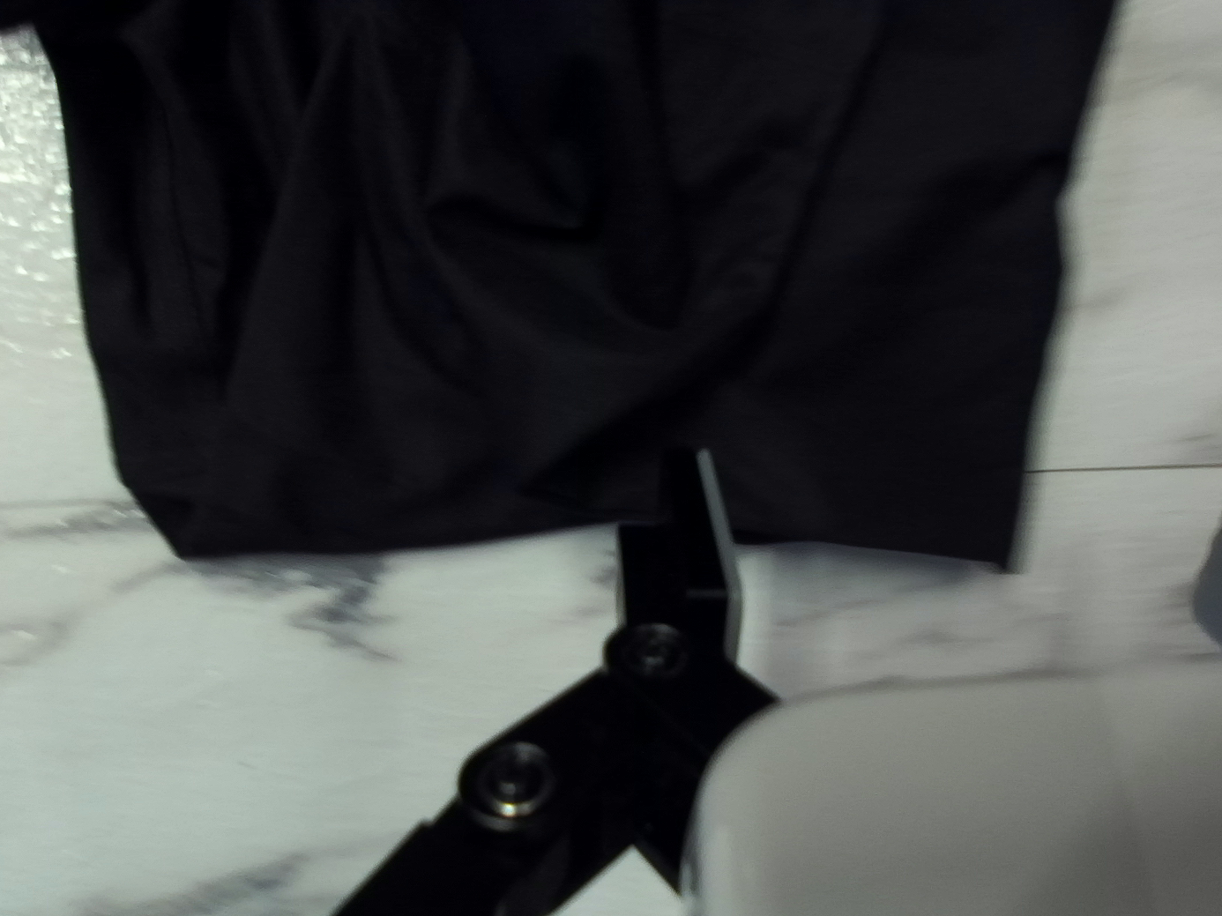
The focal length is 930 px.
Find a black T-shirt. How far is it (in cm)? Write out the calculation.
Pixel: (517, 238)
Endpoints: (80, 278), (1060, 278)
Size in pixels = 1060 - 80 = 980 px
True size ≈ 27.8 cm
Distance = focal length * true size / size in pixels = 930 * 27.8 / 980 = 26.4 cm
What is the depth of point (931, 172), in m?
0.257
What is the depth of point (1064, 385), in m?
0.300
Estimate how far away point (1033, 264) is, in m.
0.272
